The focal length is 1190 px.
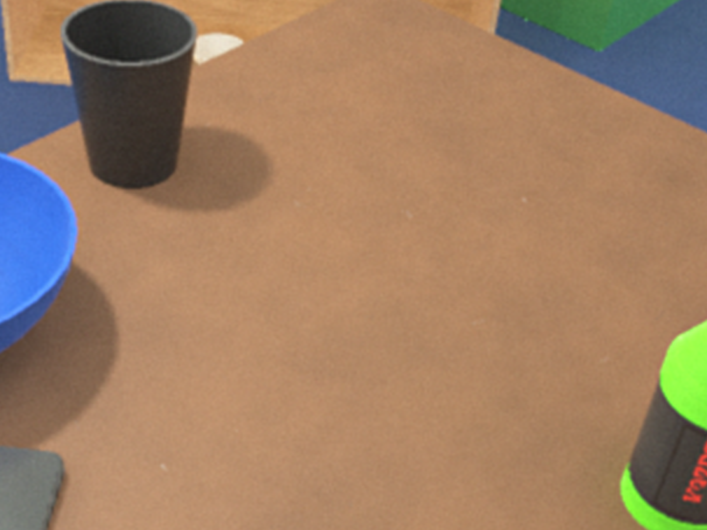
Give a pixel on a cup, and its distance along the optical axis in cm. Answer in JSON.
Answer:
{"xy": [129, 96], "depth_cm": 73.1}

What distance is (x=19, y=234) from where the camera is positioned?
704 mm

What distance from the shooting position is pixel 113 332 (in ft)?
2.24

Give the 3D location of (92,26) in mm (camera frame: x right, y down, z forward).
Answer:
(-172, -156, 772)

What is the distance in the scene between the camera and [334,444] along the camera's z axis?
0.63 meters

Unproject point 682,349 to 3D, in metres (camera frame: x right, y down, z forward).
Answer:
(0.155, 0.040, 0.565)

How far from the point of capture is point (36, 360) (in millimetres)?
660

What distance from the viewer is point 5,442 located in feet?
2.01

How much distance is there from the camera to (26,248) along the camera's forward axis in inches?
27.52

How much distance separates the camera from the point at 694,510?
590 millimetres

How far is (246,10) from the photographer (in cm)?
244.0
